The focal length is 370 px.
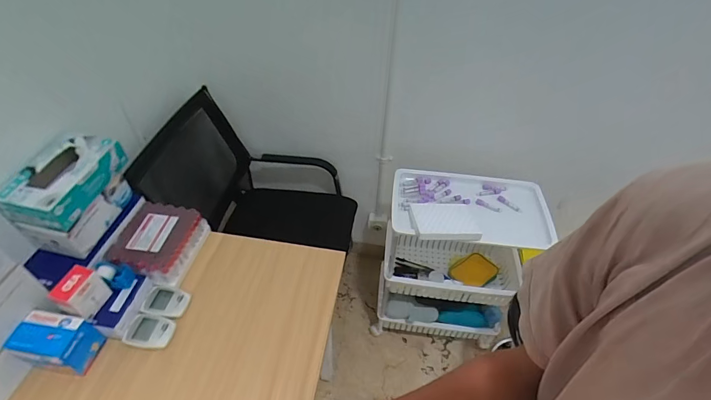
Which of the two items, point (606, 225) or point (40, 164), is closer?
point (606, 225)

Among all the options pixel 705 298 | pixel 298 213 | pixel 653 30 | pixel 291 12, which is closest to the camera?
pixel 705 298

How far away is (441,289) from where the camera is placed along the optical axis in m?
1.152

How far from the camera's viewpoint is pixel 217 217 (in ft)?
4.566

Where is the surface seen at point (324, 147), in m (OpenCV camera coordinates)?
(-0.099, -0.168, 1.198)

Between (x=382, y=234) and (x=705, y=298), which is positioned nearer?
(x=705, y=298)

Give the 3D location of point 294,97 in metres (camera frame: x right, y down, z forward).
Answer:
(-0.155, -0.259, 0.949)

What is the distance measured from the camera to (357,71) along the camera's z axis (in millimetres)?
731

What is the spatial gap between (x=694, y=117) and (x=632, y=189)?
1203 millimetres

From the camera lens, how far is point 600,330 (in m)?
0.257

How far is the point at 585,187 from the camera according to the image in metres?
1.227

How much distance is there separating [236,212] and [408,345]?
82.3 cm

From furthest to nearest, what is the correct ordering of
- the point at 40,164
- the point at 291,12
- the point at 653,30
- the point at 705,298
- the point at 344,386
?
the point at 344,386 → the point at 653,30 → the point at 40,164 → the point at 291,12 → the point at 705,298

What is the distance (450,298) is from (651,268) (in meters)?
1.034

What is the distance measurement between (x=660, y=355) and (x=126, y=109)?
1.023 m

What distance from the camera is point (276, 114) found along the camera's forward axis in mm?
1050

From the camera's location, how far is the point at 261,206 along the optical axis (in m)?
1.408

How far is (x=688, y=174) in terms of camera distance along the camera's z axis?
0.781ft

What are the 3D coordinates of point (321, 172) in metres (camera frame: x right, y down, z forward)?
(-0.115, -0.096, 1.285)

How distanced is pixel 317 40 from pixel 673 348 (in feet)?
1.860

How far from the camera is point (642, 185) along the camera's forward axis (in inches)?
10.18

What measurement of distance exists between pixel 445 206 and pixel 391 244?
0.300 meters

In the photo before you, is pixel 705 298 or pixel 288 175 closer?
pixel 705 298
